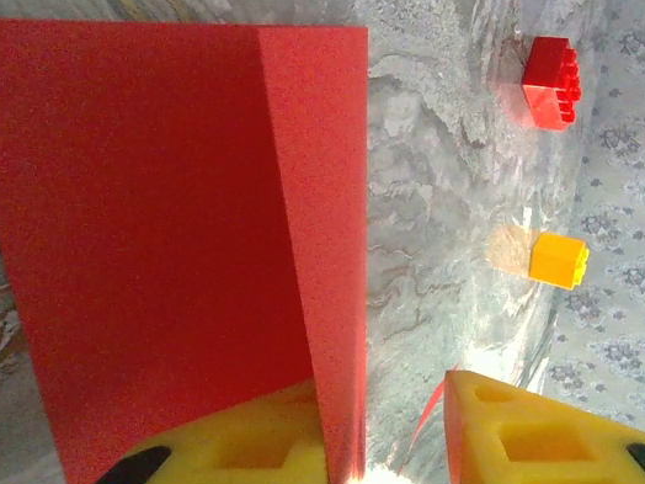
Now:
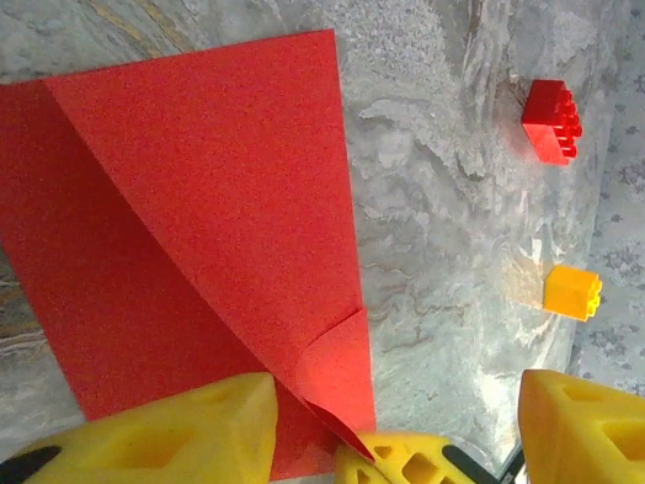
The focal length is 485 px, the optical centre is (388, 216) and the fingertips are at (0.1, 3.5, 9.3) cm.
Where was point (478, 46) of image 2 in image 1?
out of view
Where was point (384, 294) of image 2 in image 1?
[386, 278]
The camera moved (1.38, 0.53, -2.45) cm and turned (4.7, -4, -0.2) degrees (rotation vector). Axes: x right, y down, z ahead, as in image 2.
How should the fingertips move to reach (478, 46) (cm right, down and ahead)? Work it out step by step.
In image 1: out of view, so can't triangulate
Depth by eye ≈ 23.7 cm
Right of the camera = (x − centre x) × depth / focal length = (478 − 388) × 23.7 / 485 = 4.4 cm
Down from the camera = (y − centre y) × depth / focal length = (46 − 216) × 23.7 / 485 = -8.3 cm
From the fingertips = (right, down, depth) − fingertips = (4.4, -8.3, 23.7) − (0.1, 3.5, 9.3) = (4.3, -11.8, 14.4) cm
If I closed now, would that point be between the fingertips? no
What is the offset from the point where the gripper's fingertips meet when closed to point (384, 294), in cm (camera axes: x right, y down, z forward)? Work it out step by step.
In image 1: (386, 278)
Lens distortion: small
With the camera's turn undone = (386, 278) rotated by (-4.7, 4, 0.2) degrees = (420, 319)
Disparity in x = 420 − 384 = 36 px
Pixels from centre = 420 − 388 = 32 px
Depth = (focal length × move right − pixels from centre × move ahead) / disparity = (485 × 1.38 − 32 × (-2.45)) / 36 = (669.3 − (-78.4)) / 36 = 747.7 / 36 = 20.8 cm
Right of the camera = (x − centre x) × depth / focal length = (384 − 388) × 20.8 / 485 = -0.2 cm
Down from the camera = (y − centre y) × depth / focal length = (294 − 216) × 20.8 / 485 = 3.3 cm
From the fingertips = (right, down, depth) − fingertips = (-0.2, 3.3, 20.8) − (0.1, 3.5, 9.3) = (-0.3, -0.2, 11.5) cm
If I closed now, would that point be between the fingertips? no
